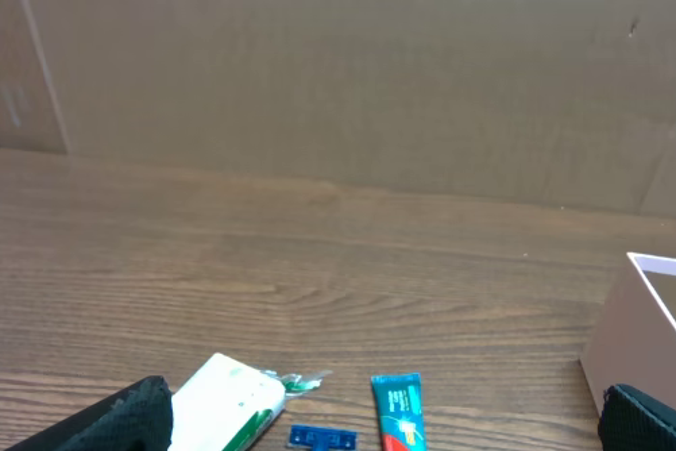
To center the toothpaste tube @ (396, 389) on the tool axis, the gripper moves 0.004 meters right and 0.148 meters down.
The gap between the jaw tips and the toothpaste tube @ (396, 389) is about 0.214 meters.
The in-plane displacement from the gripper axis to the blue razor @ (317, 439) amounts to 0.043 meters left and 0.146 meters down.
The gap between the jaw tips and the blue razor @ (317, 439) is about 0.189 meters.
